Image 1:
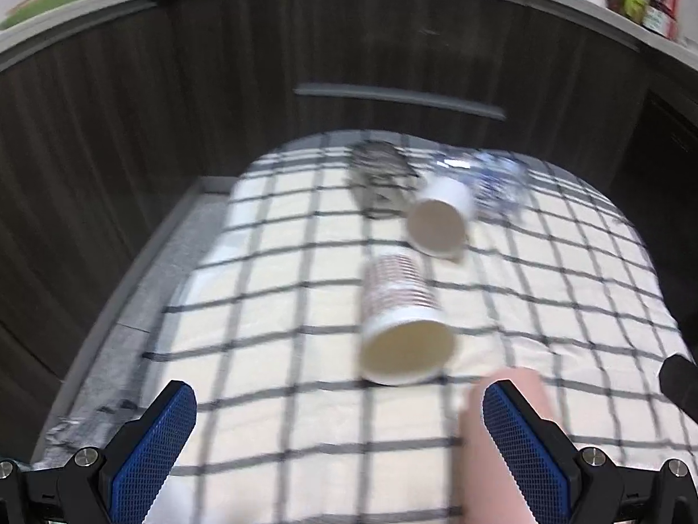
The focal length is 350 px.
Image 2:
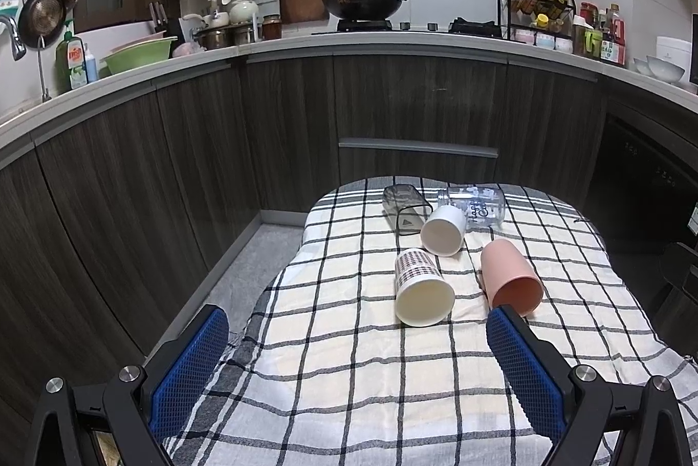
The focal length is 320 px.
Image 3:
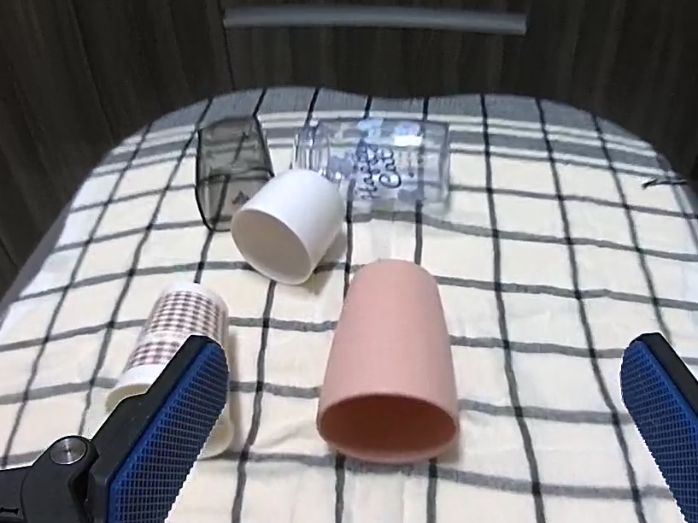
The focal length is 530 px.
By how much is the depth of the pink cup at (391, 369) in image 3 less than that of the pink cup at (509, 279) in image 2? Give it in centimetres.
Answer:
9.8
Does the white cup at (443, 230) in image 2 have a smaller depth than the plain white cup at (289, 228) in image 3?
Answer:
no
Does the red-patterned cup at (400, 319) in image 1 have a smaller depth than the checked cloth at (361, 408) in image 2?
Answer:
yes
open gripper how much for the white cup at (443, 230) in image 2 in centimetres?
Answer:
6.5
